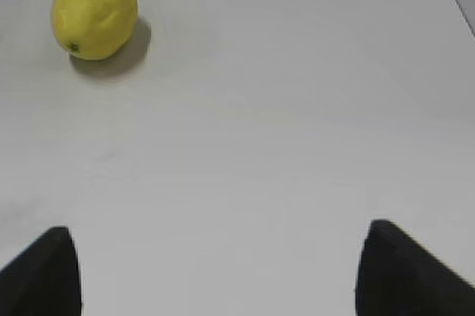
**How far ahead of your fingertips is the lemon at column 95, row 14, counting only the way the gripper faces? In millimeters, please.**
~298 mm

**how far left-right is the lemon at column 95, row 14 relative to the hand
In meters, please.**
0.082 m left

